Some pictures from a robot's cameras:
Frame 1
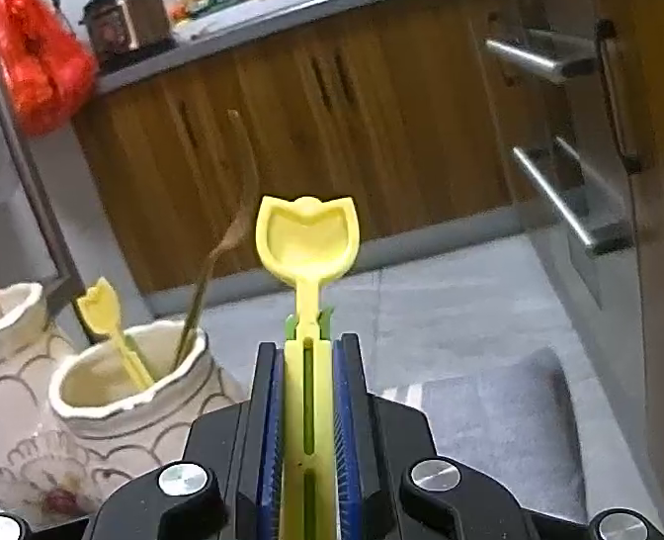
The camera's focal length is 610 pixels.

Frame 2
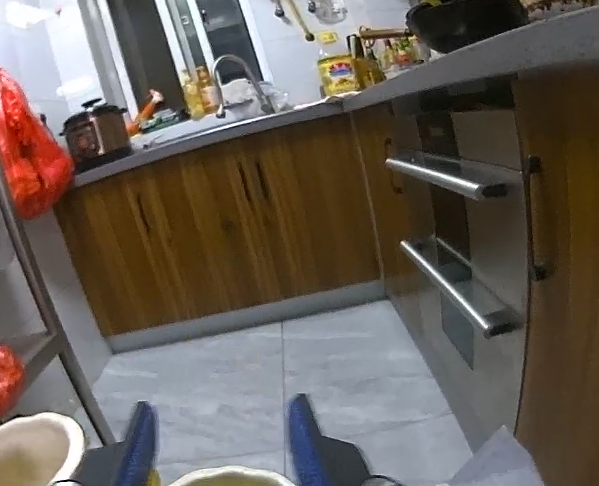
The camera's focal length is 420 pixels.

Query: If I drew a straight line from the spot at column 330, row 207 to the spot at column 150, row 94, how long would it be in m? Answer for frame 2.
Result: 1.18
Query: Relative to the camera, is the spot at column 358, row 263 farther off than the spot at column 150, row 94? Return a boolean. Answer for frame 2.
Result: False
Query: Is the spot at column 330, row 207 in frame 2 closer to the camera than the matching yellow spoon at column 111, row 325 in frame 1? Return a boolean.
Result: False
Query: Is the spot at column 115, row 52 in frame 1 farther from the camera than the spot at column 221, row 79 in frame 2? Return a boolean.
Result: False
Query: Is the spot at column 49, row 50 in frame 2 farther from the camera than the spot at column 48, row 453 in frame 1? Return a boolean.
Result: True
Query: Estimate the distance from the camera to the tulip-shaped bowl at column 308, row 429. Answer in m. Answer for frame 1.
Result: 0.11
